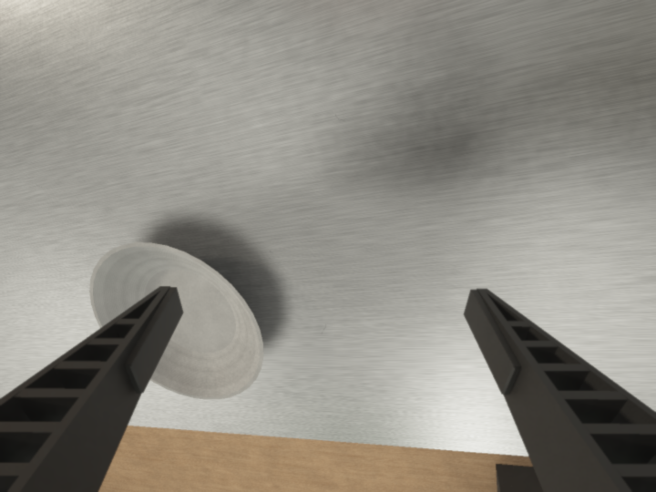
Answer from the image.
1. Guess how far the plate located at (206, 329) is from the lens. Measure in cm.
29.3 cm
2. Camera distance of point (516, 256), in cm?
20.8 cm
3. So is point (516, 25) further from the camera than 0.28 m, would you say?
no
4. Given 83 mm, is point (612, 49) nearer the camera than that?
no
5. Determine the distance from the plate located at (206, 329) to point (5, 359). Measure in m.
0.294 m
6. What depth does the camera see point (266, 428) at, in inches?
13.3 in
